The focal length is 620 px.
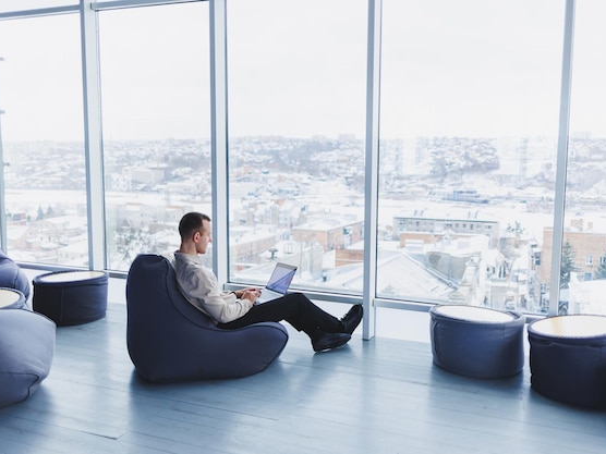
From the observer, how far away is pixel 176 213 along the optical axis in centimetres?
578

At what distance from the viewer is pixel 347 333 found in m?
4.55

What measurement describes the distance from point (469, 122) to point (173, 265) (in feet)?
7.75

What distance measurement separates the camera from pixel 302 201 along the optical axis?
17.2 ft

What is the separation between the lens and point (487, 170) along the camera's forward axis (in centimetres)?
452

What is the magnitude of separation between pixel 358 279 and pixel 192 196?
1.76m

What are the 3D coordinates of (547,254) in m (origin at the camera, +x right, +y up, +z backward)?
(1.74, -0.19, -4.37)

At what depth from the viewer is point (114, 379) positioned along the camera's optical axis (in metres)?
3.94

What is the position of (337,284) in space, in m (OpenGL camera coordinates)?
(0.29, -0.48, -5.12)

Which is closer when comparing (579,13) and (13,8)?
(579,13)

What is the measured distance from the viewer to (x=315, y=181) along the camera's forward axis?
5167mm

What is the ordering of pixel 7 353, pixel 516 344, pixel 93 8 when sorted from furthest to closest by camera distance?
pixel 93 8, pixel 516 344, pixel 7 353

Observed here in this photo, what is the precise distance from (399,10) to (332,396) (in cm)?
289

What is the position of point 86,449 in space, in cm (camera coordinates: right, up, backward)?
(-105, -108, -300)

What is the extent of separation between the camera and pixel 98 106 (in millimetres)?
6003

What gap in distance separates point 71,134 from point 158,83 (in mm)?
1137

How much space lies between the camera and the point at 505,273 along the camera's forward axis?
453 cm

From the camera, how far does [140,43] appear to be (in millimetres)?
5770

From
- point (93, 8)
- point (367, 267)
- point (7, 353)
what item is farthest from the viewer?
point (93, 8)

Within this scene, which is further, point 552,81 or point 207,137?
point 207,137

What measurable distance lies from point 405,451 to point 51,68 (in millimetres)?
5205

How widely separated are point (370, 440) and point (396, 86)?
2728 mm

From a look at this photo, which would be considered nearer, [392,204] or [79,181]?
[392,204]
